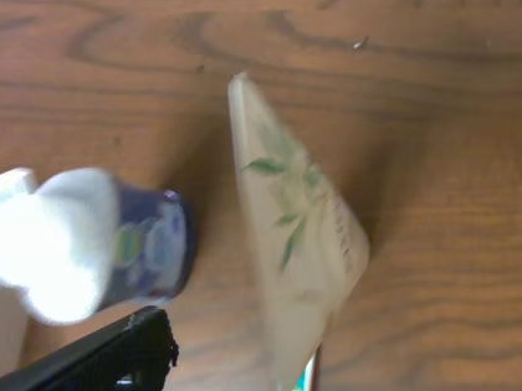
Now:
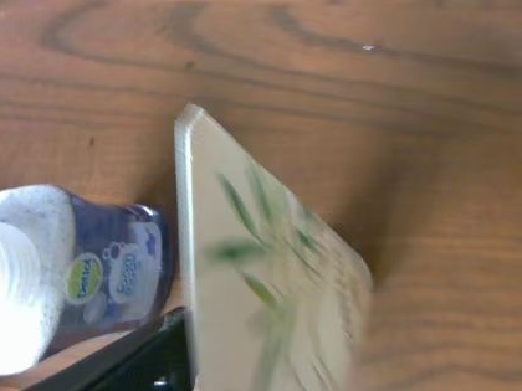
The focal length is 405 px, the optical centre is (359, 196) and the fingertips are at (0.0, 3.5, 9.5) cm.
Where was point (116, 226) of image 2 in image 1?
[150, 202]
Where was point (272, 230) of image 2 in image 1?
[288, 159]
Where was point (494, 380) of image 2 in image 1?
[480, 329]
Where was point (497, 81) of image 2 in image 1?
[472, 69]
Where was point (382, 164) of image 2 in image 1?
[373, 147]
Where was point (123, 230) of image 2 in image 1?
[155, 206]
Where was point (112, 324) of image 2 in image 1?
[146, 289]
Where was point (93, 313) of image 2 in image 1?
[133, 277]
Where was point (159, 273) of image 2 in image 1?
[184, 249]
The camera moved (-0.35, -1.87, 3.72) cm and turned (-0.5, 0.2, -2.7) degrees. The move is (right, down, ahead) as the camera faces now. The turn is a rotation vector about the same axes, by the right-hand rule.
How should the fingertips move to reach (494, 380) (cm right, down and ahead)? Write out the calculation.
Same point in image 1: (480, 329)
Lens distortion: small
With the camera's turn undone = (480, 329) rotated by (0.5, -0.2, 2.7) degrees = (472, 330)
Parallax in y = 330 - 380 = -50 px
Pixels from centre = 330 - 196 = 134 px
Depth = (focal length × move down - pixels from centre × move ahead) / parallax = (405 × (-1.87) - 134 × 3.72) / (-50) = (-757.35 - 498.48) / (-50) = -1255.83 / (-50) = 25.1 cm
Right of the camera ≈ 8.5 cm
Down from the camera ≈ 11.6 cm
Offset = (right, down, depth) - fingertips = (8.5, 11.6, 25.1) - (0.0, 3.5, 9.5) = (8.5, 8.1, 15.6) cm
Between the fingers? no
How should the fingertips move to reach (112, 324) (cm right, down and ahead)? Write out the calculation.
Same point in image 1: (146, 289)
Lens distortion: small
With the camera's turn undone = (146, 289) rotated by (0.5, -0.2, 2.7) degrees = (141, 275)
Parallax in y = 275 - 324 = -49 px
Pixels from centre = 275 - 196 = 79 px
Depth = (focal length × move down - pixels from centre × move ahead) / parallax = (405 × (-1.87) - 79 × 3.72) / (-49) = (-757.35 - 293.88) / (-49) = -1051.23 / (-49) = 21.5 cm
Right of the camera ≈ -13.3 cm
Down from the camera ≈ 6.9 cm
Offset = (right, down, depth) - fingertips = (-13.3, 6.9, 21.5) - (0.0, 3.5, 9.5) = (-13.3, 3.4, 12.0) cm
Between the fingers? no
